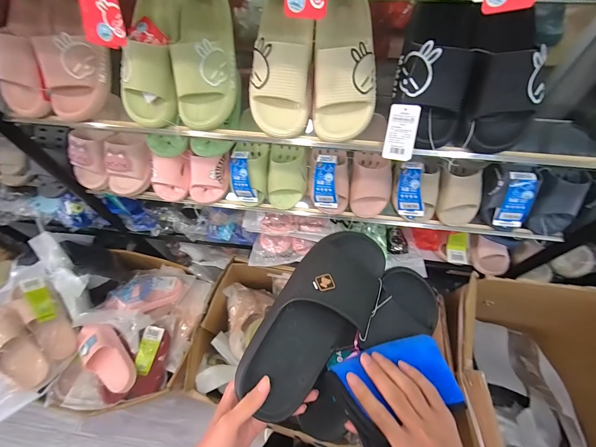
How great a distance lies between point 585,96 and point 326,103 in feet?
2.154

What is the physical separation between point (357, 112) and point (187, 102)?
1.034ft

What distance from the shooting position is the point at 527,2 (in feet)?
0.955

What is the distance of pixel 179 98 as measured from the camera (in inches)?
21.32

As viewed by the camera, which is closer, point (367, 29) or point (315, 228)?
point (367, 29)

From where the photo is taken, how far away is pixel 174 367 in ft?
3.365

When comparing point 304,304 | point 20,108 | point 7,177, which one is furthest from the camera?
point 7,177

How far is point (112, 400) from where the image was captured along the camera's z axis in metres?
0.975

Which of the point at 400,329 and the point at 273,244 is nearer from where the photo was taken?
the point at 400,329

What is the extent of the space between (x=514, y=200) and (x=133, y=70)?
0.827 m

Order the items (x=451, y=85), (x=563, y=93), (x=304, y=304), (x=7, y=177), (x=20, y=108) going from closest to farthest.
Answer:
(x=304, y=304) < (x=451, y=85) < (x=20, y=108) < (x=563, y=93) < (x=7, y=177)

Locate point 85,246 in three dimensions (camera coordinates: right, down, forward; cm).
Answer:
(-83.5, 9.0, 113.9)

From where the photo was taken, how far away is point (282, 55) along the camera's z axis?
478mm

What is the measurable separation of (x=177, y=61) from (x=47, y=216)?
0.831 m

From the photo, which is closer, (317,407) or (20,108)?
(317,407)

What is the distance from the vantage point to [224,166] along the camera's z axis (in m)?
0.762

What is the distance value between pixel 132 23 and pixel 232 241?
63.2 centimetres

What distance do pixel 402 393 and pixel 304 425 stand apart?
0.209 meters

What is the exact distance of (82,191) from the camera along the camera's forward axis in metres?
0.884

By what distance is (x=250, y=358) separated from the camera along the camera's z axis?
382mm

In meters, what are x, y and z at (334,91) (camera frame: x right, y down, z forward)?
(0.061, -0.222, 0.489)

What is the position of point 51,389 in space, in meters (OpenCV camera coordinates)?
(-0.805, 0.542, 0.957)

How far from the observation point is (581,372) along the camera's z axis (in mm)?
950
